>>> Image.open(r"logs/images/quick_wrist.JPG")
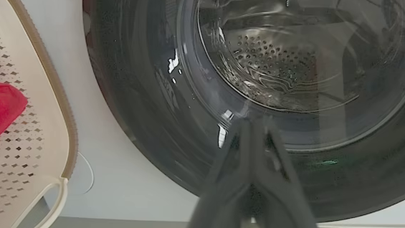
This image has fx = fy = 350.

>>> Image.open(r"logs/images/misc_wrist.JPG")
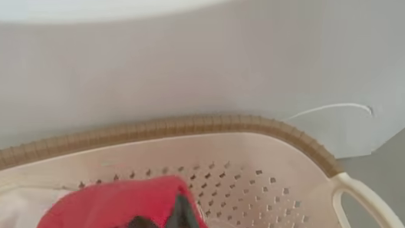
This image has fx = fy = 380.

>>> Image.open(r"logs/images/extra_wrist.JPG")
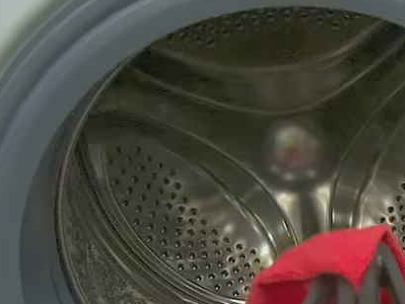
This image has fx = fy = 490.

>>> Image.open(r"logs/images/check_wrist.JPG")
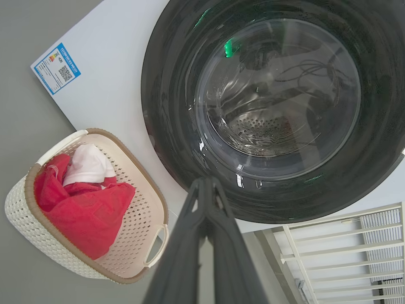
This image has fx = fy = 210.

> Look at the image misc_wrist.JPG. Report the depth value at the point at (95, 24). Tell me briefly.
It's roughly 162 millimetres from the lens.
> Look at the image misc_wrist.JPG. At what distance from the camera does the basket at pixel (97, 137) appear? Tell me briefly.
Looks like 225 millimetres.
